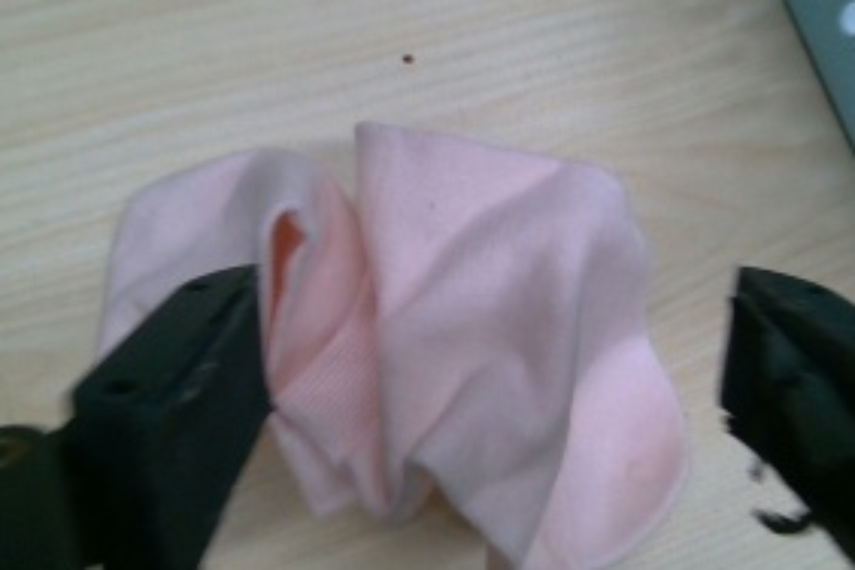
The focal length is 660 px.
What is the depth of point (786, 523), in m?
0.18
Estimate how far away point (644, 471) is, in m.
0.18
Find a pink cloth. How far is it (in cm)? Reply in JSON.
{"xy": [468, 380], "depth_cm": 12.2}
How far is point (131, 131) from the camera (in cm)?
18.4
